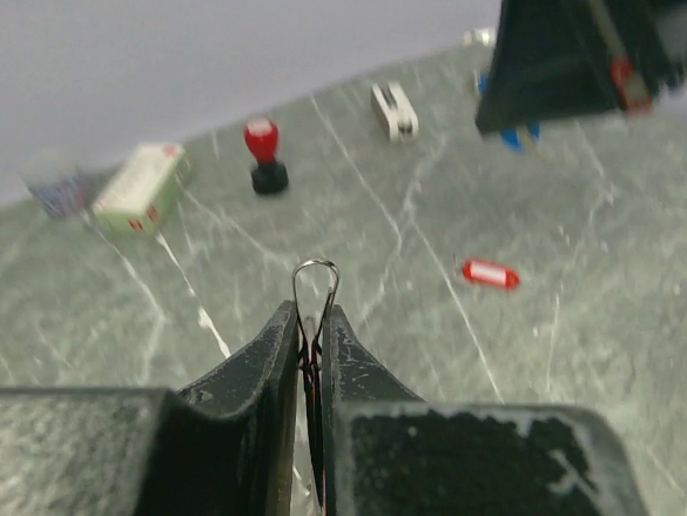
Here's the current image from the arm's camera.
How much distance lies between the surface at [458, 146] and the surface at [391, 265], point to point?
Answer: 21.3 cm
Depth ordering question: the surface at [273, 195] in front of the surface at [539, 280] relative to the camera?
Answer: nope
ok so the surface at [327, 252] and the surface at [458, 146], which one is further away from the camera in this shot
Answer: the surface at [458, 146]
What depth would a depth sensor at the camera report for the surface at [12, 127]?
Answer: 50.2 cm
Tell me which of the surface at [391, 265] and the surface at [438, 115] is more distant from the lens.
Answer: the surface at [438, 115]
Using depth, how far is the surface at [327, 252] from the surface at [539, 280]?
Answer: 19.2 cm
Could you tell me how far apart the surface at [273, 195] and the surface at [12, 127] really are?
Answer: 30.4 cm
